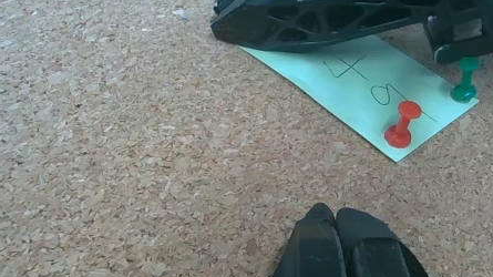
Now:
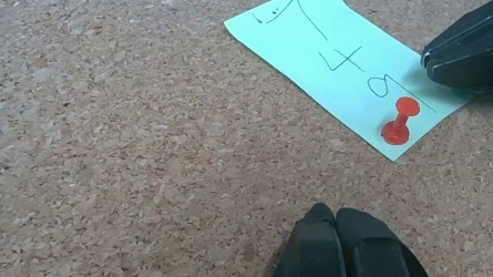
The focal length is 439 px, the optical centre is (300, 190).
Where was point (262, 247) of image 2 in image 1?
[264, 242]
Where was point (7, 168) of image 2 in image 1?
[20, 164]
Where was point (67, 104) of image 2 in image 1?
[79, 105]
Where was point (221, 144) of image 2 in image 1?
[226, 145]
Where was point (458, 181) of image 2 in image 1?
[459, 183]
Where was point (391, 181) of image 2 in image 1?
[393, 182]
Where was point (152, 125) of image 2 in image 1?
[160, 126]
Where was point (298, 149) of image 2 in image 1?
[302, 150]
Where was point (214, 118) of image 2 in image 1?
[220, 120]
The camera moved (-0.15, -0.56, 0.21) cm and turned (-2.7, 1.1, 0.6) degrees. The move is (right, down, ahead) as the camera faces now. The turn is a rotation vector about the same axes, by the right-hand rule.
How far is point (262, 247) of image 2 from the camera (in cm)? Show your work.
In image 1: (264, 242)
Lens distortion: small
Without the rotation = (264, 242) rotated by (2.7, -1.1, -0.6) degrees = (256, 222)
Parallax in y = 222 − 247 = -25 px
Pixels from centre = 222 − 190 = 32 px
Depth = (focal length × move down − pixels from centre × move ahead) ÷ parallax = (439 × (-0.56) − 32 × 0.21) ÷ (-25) = (-245.84 − 6.72) ÷ (-25) = -252.56 ÷ (-25) = 10.1 cm
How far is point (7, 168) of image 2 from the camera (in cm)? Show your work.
In image 1: (20, 164)
Lens distortion: too large to triangulate
Depth ≈ 10.3 cm
